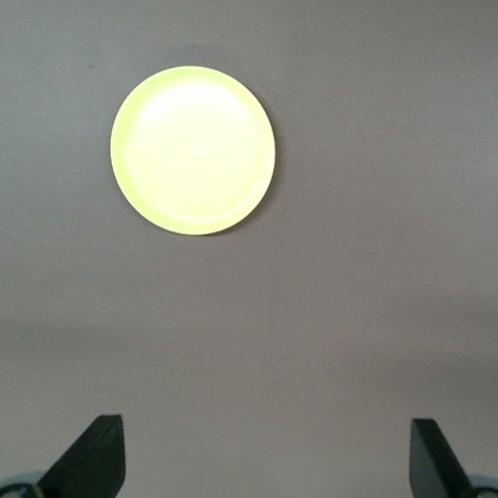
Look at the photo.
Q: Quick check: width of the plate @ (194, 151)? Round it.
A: approx. 7 in
